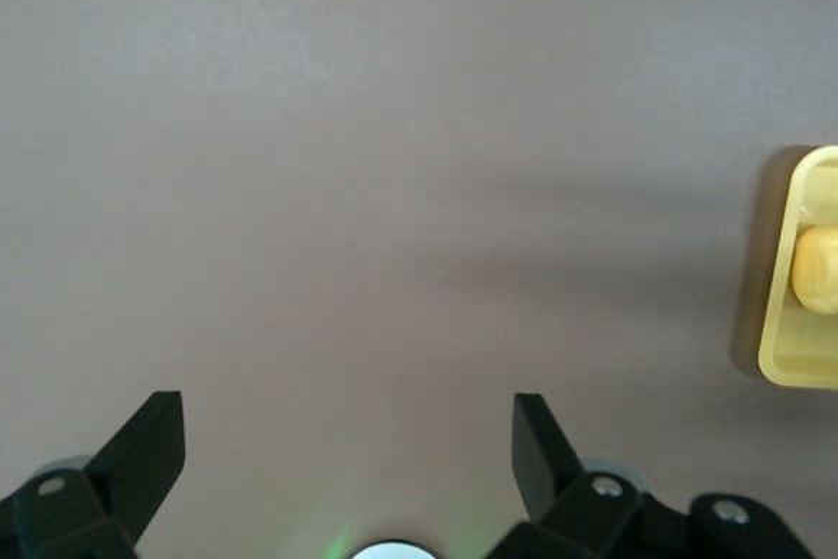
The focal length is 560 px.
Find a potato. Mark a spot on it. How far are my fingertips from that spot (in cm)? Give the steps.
Where the fingertips would meet: pixel (349, 430), depth ≈ 16.4 cm
Potato: pixel (821, 272), depth ≈ 57.5 cm
Forward = object depth - fingertip depth = 57.5 - 16.4 = 41.1 cm
Right of the fingertips ≈ 46.3 cm
Down from the fingertips ≈ -0.6 cm
Total distance = √(forward² + right² + down²) = √(41.1² + 46.3² + (-0.6)²) = 61.9 cm
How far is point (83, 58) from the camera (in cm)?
62.6
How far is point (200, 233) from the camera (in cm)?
65.7
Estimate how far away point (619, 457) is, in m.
0.668
